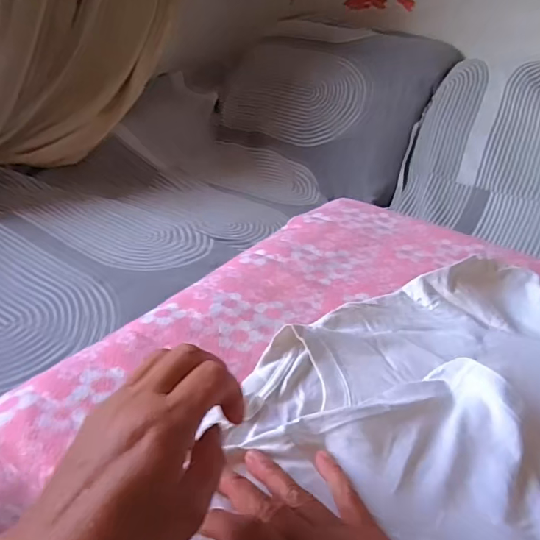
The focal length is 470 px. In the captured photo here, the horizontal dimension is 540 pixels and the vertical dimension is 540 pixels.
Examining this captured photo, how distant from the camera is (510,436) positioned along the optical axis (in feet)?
1.177

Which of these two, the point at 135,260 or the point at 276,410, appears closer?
the point at 276,410

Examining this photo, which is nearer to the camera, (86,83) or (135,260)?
(135,260)

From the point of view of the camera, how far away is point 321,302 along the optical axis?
1.726 feet

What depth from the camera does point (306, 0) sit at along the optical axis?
2.039 meters

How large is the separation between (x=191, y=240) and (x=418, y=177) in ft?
2.591

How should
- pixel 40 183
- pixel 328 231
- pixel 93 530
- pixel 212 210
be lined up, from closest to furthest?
pixel 93 530
pixel 328 231
pixel 212 210
pixel 40 183

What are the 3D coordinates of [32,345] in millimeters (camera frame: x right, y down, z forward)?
(-409, 130, 811)

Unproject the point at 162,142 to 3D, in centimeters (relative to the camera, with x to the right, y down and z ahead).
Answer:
(-38.9, -46.4, 171.7)

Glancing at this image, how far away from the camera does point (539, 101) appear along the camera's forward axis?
1397 mm

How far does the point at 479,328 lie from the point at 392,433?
0.201 meters

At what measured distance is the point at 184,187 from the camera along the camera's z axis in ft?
4.627

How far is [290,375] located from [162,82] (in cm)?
169.6

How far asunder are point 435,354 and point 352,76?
1.437 m

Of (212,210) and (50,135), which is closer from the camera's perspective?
(212,210)

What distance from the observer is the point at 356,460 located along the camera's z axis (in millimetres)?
342

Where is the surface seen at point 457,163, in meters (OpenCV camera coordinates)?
(0.571, -0.324, 1.439)

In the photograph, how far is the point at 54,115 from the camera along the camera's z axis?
4.786ft

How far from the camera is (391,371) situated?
437mm

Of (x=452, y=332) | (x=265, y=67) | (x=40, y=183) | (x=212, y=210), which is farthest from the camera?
(x=265, y=67)

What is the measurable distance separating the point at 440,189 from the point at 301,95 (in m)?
0.631

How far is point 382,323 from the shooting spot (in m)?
0.491

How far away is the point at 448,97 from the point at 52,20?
1.225m
